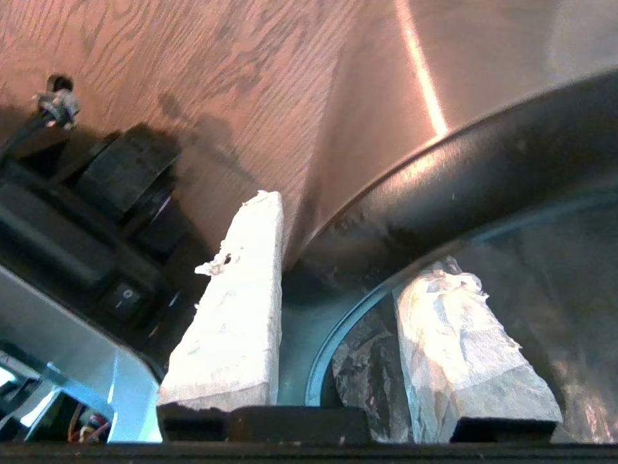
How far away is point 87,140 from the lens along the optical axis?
0.487 meters

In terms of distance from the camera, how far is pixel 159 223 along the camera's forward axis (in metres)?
0.469

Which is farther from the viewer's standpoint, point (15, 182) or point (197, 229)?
point (197, 229)

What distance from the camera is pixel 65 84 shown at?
1.284 ft

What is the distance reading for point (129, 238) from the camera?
38.2 centimetres

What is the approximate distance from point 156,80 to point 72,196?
157mm

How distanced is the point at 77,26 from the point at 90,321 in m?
0.311

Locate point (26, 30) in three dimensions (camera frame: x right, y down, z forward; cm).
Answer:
(-29.9, -21.3, 43.1)

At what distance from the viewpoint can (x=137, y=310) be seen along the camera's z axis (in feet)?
1.109

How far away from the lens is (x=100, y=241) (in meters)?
0.336

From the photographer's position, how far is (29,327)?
12.38 inches

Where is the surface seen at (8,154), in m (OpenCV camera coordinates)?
(-0.242, -0.062, 0.327)

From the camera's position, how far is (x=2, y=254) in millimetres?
283

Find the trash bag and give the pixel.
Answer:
(593, 309)

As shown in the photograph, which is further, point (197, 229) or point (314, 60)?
point (197, 229)

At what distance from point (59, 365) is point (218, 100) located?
0.290 meters

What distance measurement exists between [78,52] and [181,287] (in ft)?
0.909
